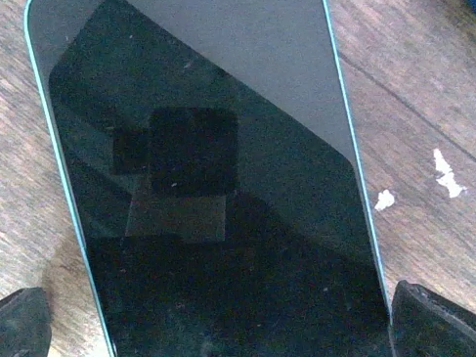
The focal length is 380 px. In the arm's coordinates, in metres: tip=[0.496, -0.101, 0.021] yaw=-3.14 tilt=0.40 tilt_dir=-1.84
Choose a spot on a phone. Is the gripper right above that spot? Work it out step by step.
Phone: at (189, 77)
Going straight down, the gripper lands at: (220, 308)
Gap right in the picture ≈ -0.007 m
Gap up in the picture ≈ 0.057 m
Picture right, in the arm's axes = (cos(yaw), sin(yaw)) = (cos(-3.14), sin(-3.14)) = (-1.000, -0.002)
Picture up, in the arm's axes = (-sin(yaw), cos(yaw)) = (0.002, -1.000)
Move = gap right × picture right + gap up × picture up = -0.007 × (-1.000, -0.002) + 0.057 × (0.002, -1.000) = (0.007, -0.057) m
New position = tip + move = (0.496, -0.101) + (0.007, -0.057) = (0.503, -0.158) m
Distance to move = √(0.007² + (-0.057)²) = 0.057 m
Lined up (within 0.02 m)? 0.057 ≥ 0.02, so no
